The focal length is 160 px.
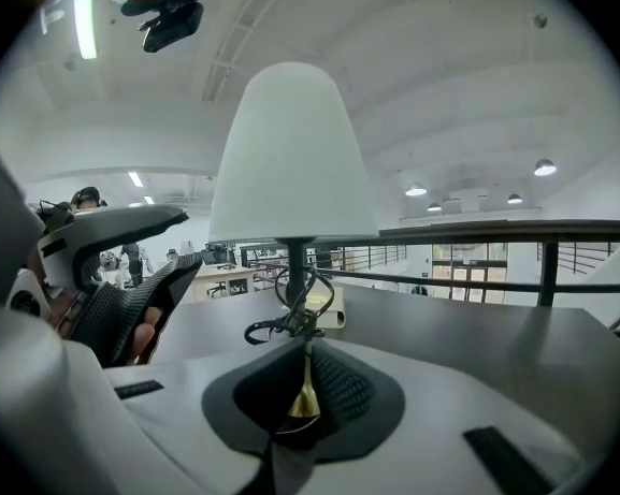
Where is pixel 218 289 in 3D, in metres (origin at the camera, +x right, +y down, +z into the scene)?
(-1.970, 0.890, 3.158)

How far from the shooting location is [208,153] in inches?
73.49

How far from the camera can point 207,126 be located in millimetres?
1793

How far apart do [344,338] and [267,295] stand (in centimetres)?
46.9

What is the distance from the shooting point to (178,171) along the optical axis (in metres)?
1.709

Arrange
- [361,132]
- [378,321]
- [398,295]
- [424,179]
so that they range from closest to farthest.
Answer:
[378,321]
[398,295]
[361,132]
[424,179]

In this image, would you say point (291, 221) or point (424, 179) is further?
point (424, 179)

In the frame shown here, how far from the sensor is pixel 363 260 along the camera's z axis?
4333 millimetres

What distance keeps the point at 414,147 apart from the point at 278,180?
15.220 ft

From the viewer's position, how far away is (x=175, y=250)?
5016 mm

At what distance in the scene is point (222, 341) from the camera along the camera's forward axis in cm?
30.8

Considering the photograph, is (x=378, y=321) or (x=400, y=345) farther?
(x=378, y=321)

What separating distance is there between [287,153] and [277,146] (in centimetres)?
1.1

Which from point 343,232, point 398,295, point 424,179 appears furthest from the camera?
point 424,179

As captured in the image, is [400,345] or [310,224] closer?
[310,224]

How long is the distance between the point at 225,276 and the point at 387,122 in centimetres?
378.9

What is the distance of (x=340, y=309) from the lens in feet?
1.204

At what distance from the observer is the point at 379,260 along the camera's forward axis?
478.6 centimetres

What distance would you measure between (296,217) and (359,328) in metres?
0.344

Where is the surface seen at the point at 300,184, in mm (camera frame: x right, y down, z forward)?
(-7, -48, 118)

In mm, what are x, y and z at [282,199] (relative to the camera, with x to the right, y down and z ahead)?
(-21, -36, 118)

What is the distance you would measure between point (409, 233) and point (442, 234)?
0.416ft

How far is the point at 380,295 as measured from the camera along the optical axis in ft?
1.874
